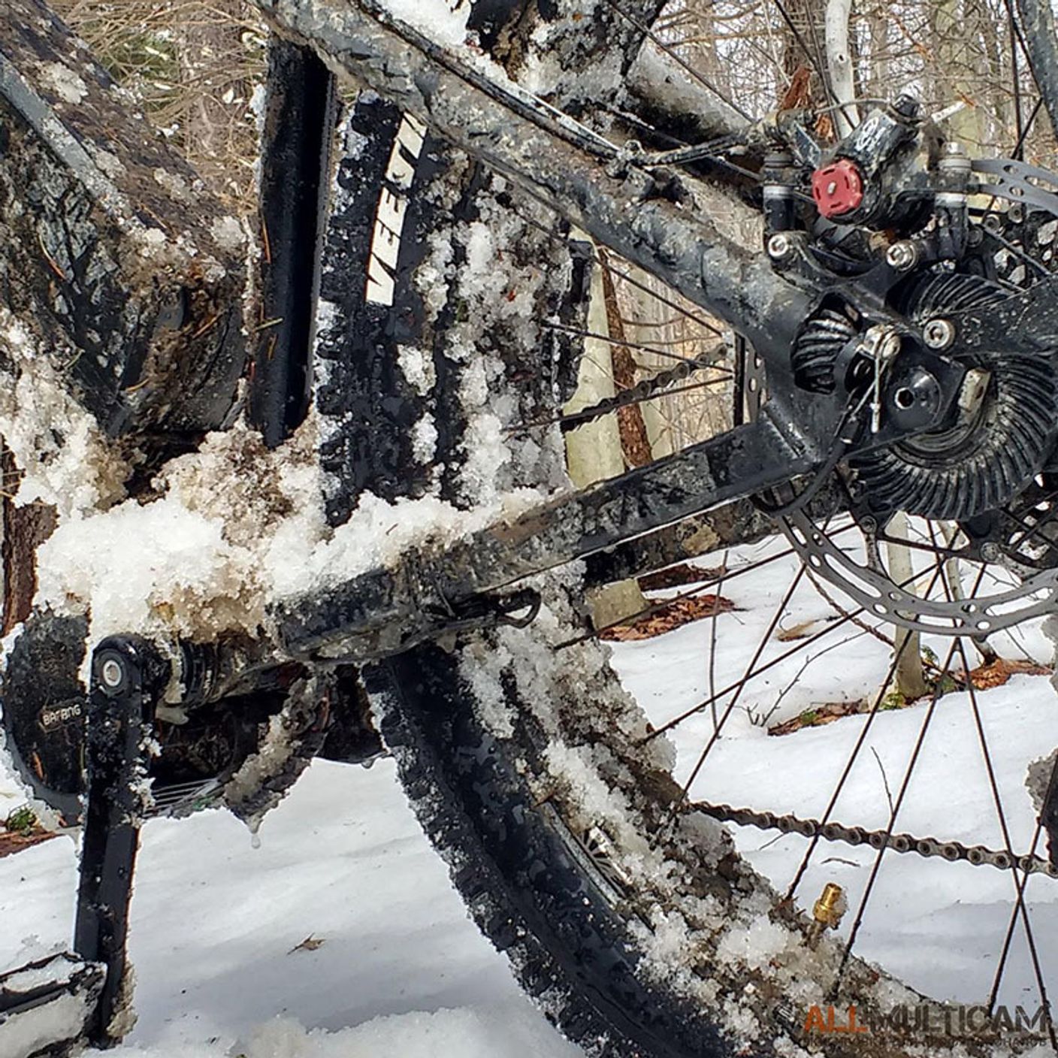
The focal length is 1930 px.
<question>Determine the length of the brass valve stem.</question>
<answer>31 mm.</answer>
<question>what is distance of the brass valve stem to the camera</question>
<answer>927 mm.</answer>
